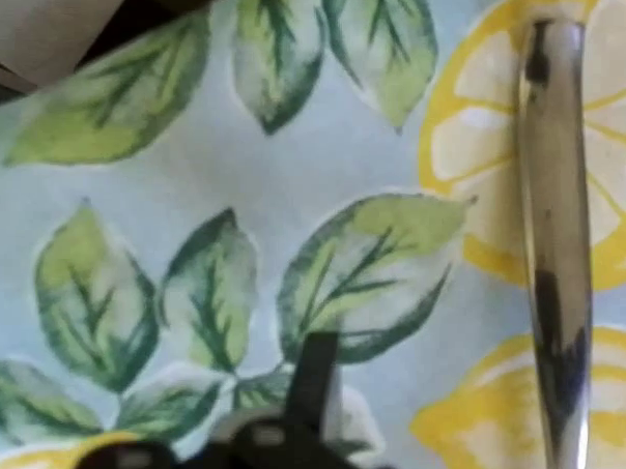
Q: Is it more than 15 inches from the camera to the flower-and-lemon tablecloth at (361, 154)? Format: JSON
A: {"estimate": false}
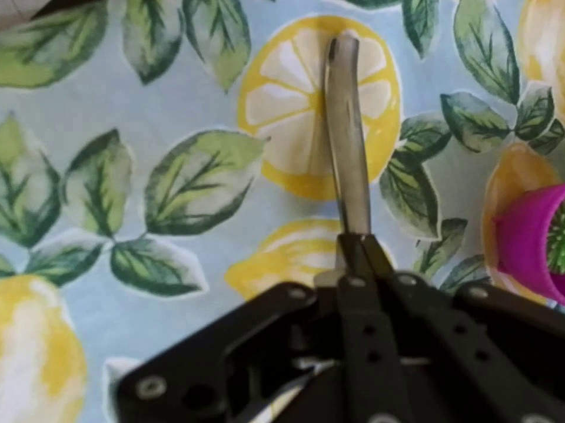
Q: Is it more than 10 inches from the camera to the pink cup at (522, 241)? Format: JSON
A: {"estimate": false}
